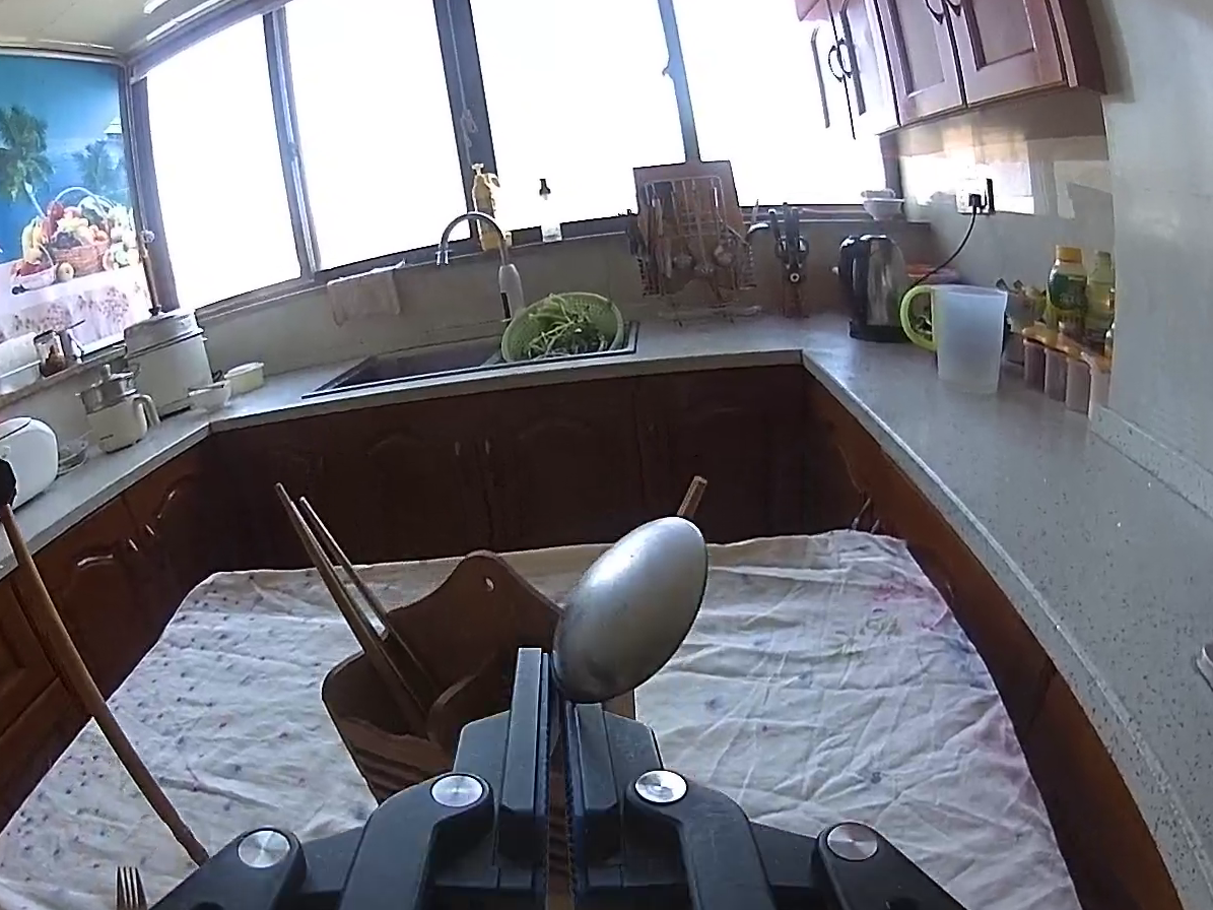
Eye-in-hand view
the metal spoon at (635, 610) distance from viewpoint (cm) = 10
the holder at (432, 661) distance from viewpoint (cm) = 34
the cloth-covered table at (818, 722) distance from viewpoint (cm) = 39
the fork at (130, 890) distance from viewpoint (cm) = 30
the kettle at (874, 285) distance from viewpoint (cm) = 113
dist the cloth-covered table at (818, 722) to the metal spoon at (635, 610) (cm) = 37
